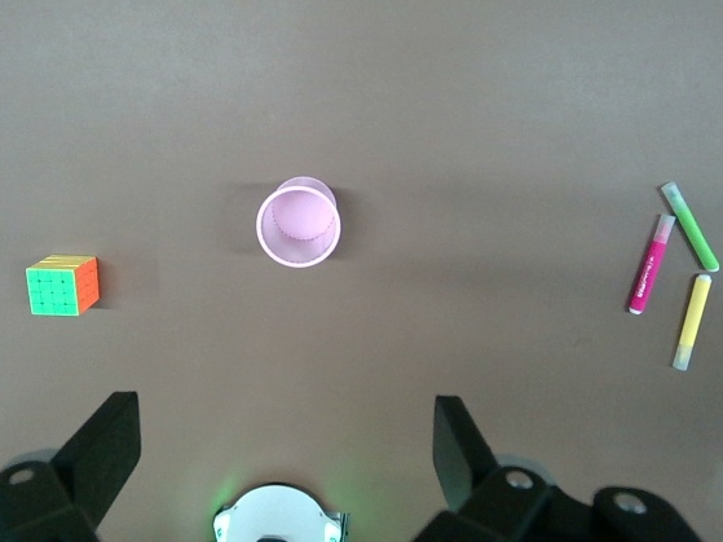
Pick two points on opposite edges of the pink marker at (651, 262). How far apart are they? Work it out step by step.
Actual span ≈ 13.4 cm
Edge pixels: (634, 314), (668, 215)
Span in the image = sqrt((668 - 634)^2 + (314 - 215)^2) = 105 px
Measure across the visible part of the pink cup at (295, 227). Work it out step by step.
Actual span ≈ 9.7 cm
Edge pixels: (269, 255), (331, 192)
Span in the image = sqrt((331 - 269)^2 + (255 - 192)^2) = 88 px
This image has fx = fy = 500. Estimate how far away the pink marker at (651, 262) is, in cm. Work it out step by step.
Distance = focal length * actual span / span in the image = 500 * 13.4 / 105 = 63.8 cm
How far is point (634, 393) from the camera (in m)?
0.690
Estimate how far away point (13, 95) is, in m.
0.608
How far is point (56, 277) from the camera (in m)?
0.602
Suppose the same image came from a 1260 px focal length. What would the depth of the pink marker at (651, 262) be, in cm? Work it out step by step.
Distance = focal length * actual span / span in the image = 1260 * 13.4 / 105 = 160.8 cm
